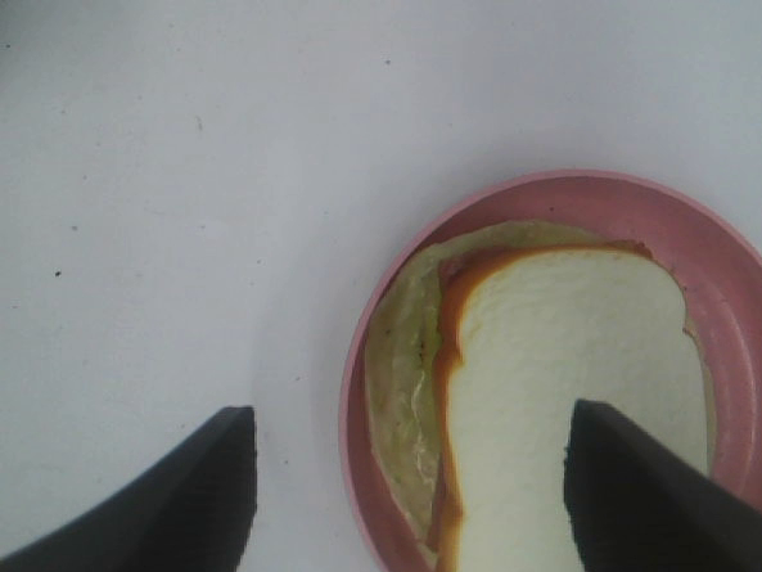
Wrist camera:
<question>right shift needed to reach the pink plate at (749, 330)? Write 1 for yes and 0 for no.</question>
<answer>1</answer>
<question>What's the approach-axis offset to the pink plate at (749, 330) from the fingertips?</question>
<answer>The forward offset of the pink plate at (749, 330) from the gripper's fingertips along the tool axis is 16.3 centimetres.</answer>
